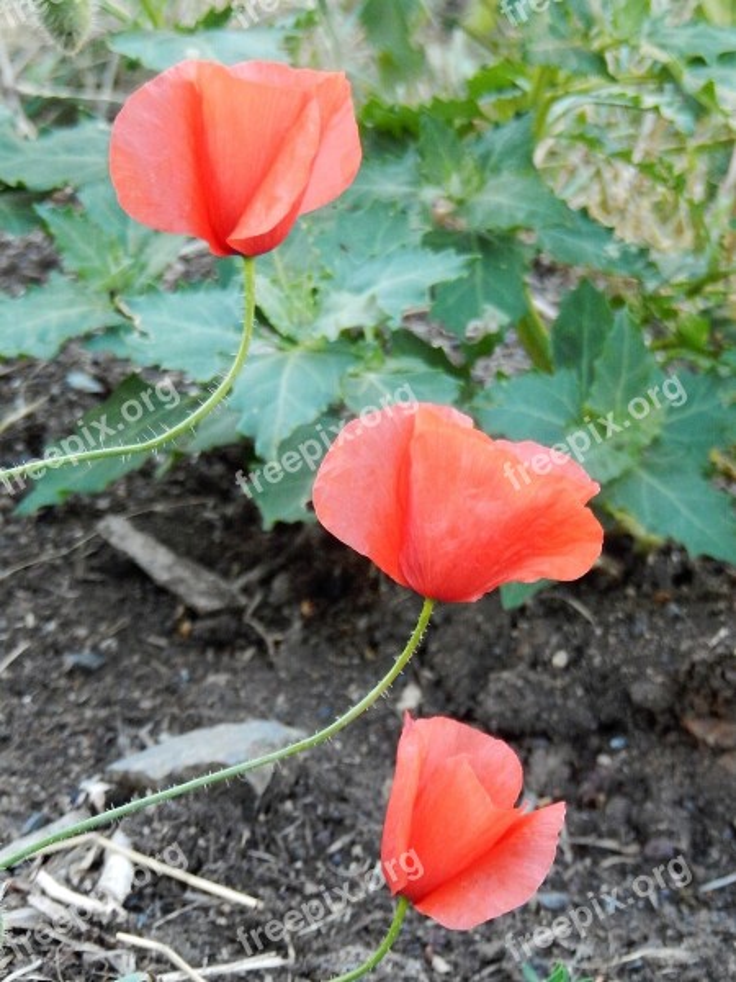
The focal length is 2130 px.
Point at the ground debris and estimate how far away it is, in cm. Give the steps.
Position in the image: (170, 567)
Edges: (98, 522), (236, 606)
Apparent span = sqrt((236 - 98)**2 + (606 - 522)**2) = 162 px
Real span ~ 5.0 cm
Depth = focal length * real span / apparent span = 2130 * 5.0 / 162 = 65.7 cm
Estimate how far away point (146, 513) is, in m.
0.689
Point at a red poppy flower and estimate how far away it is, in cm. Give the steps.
Position in the image: (453, 504)
Edges: (319, 472), (601, 540)
Apparent span = sqrt((601 - 319)**2 + (540 - 472)**2) = 290 px
Real span ~ 5.5 cm
Depth = focal length * real span / apparent span = 2130 * 5.5 / 290 = 40.4 cm
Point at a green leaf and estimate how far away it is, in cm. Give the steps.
Position in the image: (108, 431)
Edges: (18, 513), (174, 388)
Apparent span = sqrt((174 - 18)**2 + (513 - 388)**2) = 200 px
Real span ~ 6.1 cm
Depth = focal length * real span / apparent span = 2130 * 6.1 / 200 = 65.0 cm
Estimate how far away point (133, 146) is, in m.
0.425
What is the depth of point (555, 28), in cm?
64.2
